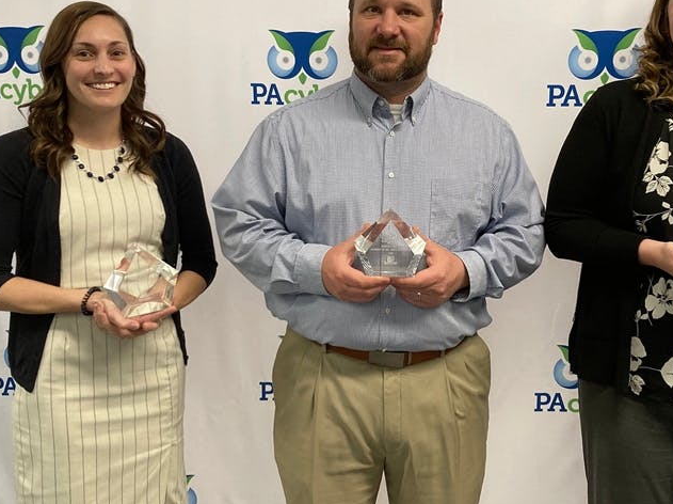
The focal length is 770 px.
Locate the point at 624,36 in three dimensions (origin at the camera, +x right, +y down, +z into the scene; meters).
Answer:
(0.84, -0.62, 2.18)

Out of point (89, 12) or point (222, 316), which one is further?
point (222, 316)

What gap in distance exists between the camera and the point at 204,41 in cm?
235

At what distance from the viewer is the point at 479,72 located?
7.34 ft

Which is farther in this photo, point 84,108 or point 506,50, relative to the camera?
point 506,50

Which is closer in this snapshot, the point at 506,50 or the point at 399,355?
the point at 399,355

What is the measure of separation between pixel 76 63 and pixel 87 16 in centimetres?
12

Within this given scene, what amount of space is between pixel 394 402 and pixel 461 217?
1.41 ft

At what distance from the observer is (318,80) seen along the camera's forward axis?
2.34m

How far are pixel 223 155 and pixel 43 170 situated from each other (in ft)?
2.23

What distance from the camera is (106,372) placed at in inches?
73.7

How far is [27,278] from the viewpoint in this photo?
1.86 m

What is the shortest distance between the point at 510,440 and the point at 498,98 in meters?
1.06

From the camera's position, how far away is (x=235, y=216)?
174cm

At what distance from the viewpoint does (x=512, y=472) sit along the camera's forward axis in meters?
2.43

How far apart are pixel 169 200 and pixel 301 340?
0.48 metres

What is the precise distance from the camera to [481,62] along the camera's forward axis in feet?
7.32

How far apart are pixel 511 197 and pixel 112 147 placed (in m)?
0.96

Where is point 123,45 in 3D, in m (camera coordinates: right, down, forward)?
(-0.50, -0.48, 1.82)

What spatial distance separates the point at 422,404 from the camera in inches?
66.1

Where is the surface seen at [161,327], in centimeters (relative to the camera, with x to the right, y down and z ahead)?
(-43, 19, 193)
